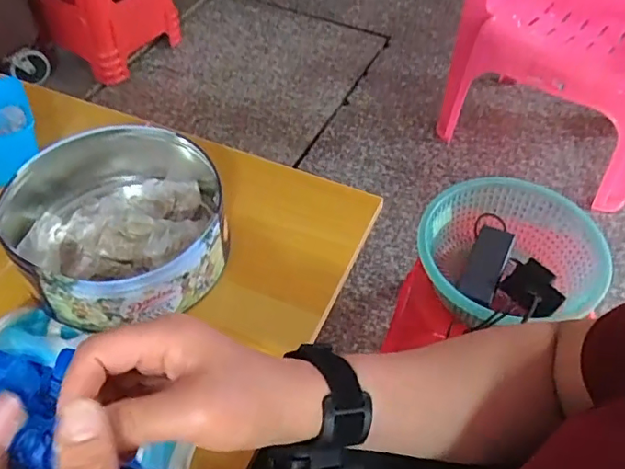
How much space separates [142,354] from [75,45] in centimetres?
130.4

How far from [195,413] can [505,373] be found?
0.688ft

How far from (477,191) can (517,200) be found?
59mm

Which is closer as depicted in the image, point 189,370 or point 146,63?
point 189,370

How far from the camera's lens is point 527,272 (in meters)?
0.686

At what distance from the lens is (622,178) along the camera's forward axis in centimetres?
111.5

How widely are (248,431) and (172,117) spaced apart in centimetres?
116.5

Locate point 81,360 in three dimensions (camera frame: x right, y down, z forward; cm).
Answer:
(-11.2, 6.1, 26.8)

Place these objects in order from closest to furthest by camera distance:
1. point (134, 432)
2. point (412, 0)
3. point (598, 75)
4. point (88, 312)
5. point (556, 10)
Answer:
point (134, 432)
point (88, 312)
point (598, 75)
point (556, 10)
point (412, 0)

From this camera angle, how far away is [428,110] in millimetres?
1349

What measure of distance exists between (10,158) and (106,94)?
0.880 m

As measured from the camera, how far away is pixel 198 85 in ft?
4.610

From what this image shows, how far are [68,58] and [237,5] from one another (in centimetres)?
50.2

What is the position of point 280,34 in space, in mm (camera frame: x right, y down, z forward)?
(-89, -561, 1547)

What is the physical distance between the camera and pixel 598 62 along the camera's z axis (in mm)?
1049

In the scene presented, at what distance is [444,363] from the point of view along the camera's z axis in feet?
1.196

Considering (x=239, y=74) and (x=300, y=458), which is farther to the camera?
(x=239, y=74)

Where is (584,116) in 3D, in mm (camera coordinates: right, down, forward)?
(648, -282, 1321)

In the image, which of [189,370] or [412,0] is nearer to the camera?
[189,370]

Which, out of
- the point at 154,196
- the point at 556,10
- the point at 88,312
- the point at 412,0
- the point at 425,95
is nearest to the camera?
the point at 88,312

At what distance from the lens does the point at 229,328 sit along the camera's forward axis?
47.7 cm

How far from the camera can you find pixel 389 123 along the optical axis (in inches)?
52.42

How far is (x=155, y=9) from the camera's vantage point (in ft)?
4.637
